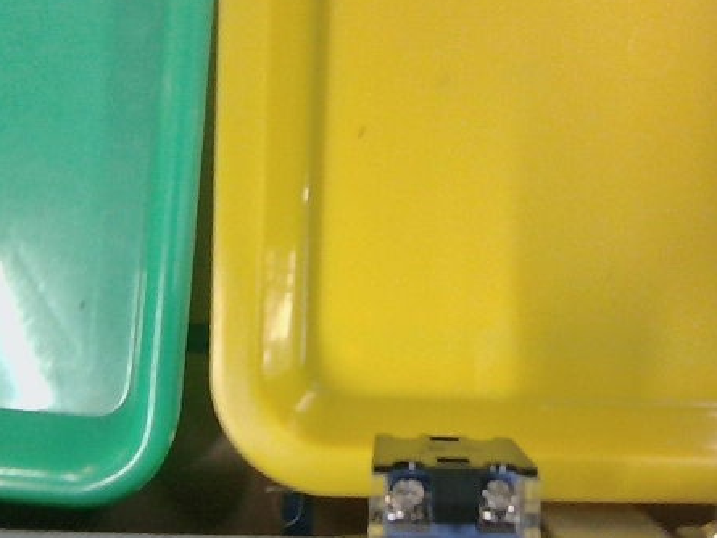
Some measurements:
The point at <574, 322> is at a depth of 25 cm.
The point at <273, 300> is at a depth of 22 cm.
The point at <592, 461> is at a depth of 22 cm.
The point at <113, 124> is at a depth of 24 cm.
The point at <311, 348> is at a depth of 25 cm.
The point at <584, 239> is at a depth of 25 cm.
